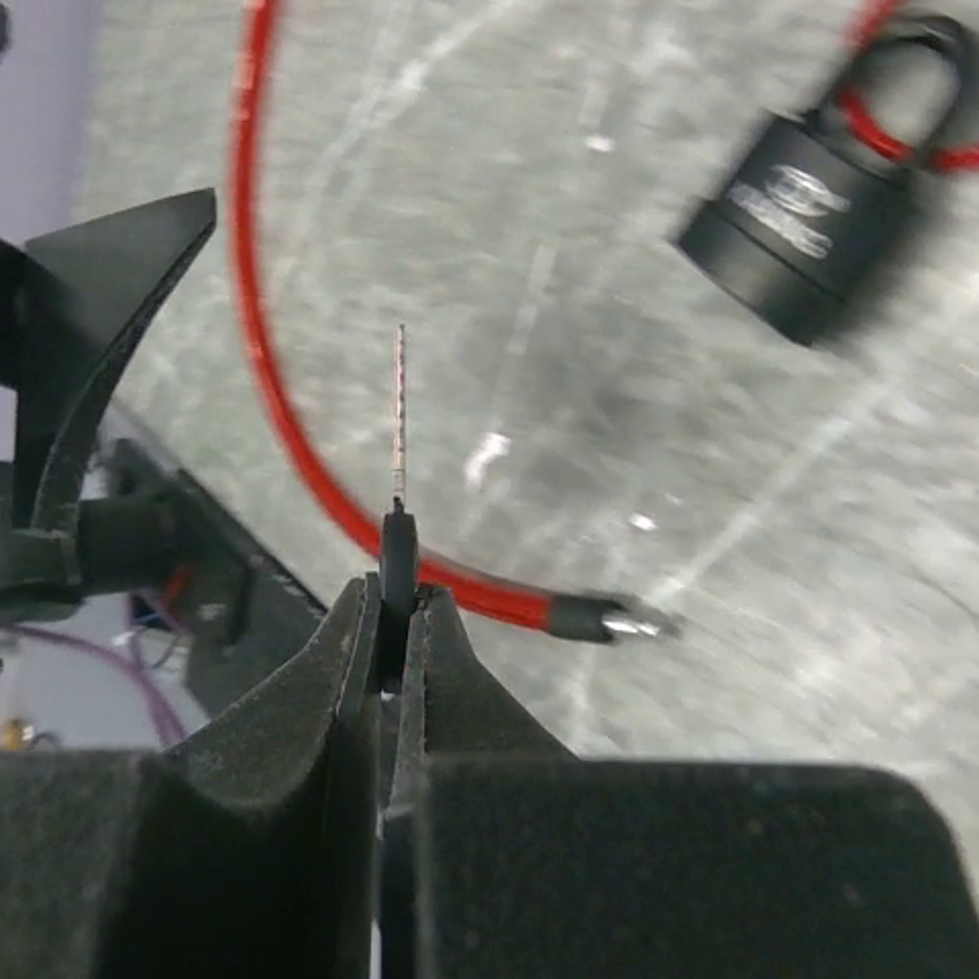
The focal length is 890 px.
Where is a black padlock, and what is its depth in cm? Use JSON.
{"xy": [806, 219], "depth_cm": 25.0}
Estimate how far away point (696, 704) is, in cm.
31.1
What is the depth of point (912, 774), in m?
0.259
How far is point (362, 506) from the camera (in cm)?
44.9
